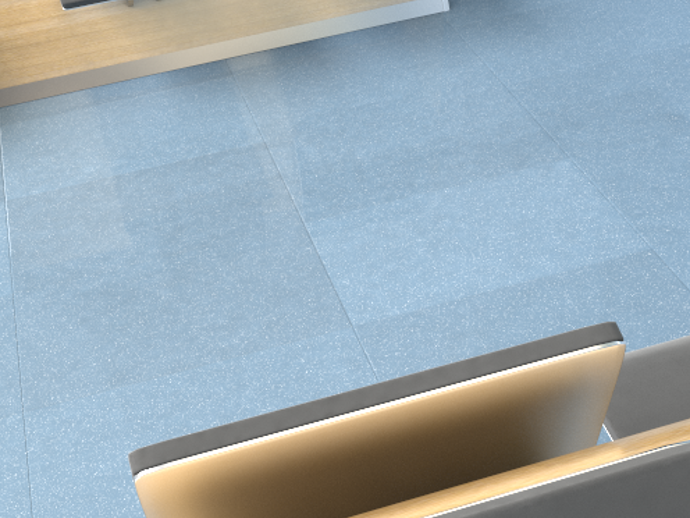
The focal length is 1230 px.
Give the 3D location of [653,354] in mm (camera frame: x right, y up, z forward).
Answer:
(485, -149, 1914)

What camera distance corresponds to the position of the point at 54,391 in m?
2.73

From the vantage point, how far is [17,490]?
2468mm

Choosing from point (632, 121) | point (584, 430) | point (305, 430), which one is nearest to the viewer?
point (305, 430)

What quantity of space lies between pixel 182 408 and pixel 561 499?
1694 millimetres

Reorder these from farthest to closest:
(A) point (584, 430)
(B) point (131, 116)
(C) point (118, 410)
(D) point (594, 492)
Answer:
(B) point (131, 116) → (C) point (118, 410) → (A) point (584, 430) → (D) point (594, 492)

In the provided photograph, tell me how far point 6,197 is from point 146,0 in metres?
0.90

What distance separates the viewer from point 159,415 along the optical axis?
8.56 ft

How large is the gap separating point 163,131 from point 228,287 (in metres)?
0.91

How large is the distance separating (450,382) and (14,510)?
1508mm

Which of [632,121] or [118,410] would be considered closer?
[118,410]

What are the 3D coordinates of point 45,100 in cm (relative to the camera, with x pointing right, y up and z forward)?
(-94, 49, 403)

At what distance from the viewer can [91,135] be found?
3778mm

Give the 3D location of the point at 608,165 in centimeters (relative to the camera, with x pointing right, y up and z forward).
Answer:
(69, 25, 325)

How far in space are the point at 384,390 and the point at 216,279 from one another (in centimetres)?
190

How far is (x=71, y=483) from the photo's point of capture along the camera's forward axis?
2463mm

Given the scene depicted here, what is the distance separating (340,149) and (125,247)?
68cm

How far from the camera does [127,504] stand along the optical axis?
2390 mm

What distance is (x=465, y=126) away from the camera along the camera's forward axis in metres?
3.53

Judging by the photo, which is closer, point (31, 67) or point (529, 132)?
point (529, 132)

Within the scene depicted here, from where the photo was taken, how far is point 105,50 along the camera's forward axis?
4061 millimetres

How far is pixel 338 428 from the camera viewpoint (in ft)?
3.79

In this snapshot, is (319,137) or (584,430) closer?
(584,430)
